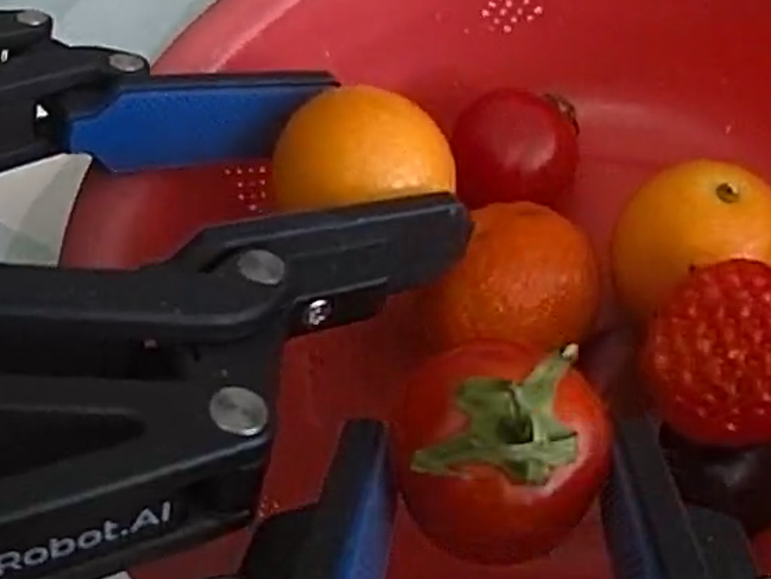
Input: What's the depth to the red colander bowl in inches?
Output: approximately 8 inches
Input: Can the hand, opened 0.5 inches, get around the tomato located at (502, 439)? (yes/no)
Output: no
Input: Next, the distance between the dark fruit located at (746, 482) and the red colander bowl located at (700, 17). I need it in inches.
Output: approximately 5 inches
